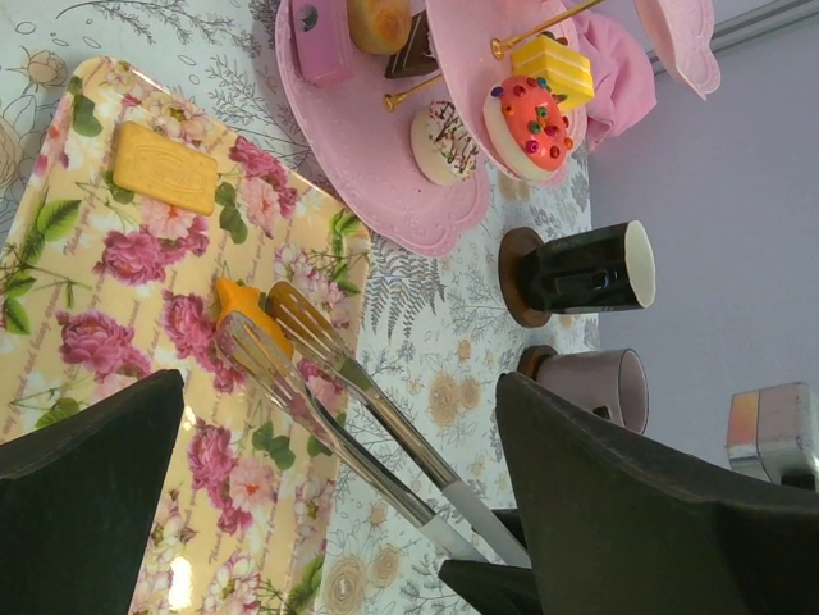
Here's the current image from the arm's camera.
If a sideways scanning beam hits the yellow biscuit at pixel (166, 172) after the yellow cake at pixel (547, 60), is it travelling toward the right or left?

left

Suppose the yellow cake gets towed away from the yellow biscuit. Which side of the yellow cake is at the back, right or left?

left

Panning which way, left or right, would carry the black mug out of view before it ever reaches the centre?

left

